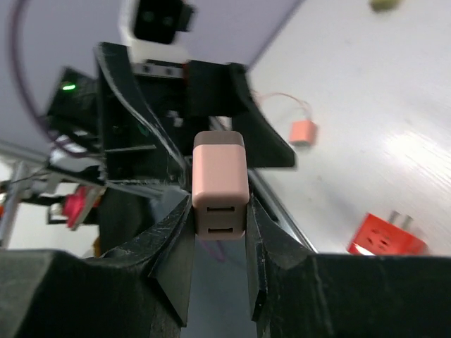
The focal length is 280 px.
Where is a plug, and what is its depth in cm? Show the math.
Position in the image: (220, 184)
Opposite edges: (192, 185), (248, 185)
Apparent size = 248 - 192 = 56 px
Actual size ≈ 2.6 cm
Distance = focal length * actual size / apparent size = 280 * 2.6 / 56 = 13.0 cm
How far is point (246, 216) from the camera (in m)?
0.128
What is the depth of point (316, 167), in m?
0.503
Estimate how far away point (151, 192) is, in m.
0.834
